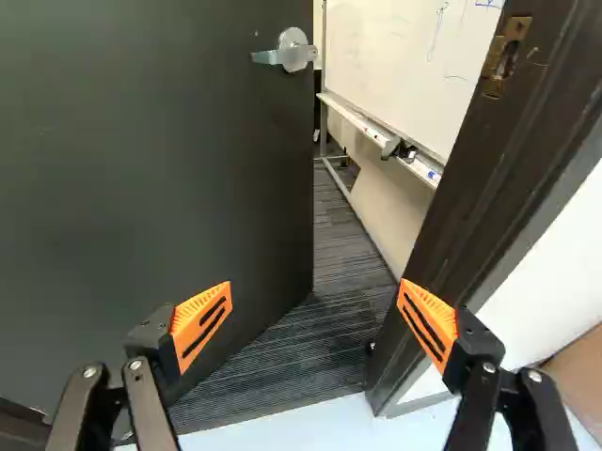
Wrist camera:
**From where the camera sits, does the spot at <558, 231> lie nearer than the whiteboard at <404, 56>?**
Yep

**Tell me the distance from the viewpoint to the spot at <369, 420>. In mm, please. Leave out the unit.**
735

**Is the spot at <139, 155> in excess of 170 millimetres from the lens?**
Yep

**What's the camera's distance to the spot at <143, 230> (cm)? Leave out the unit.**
47.9

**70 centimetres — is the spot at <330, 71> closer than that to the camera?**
Nope

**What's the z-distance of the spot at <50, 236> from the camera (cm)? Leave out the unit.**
36.9

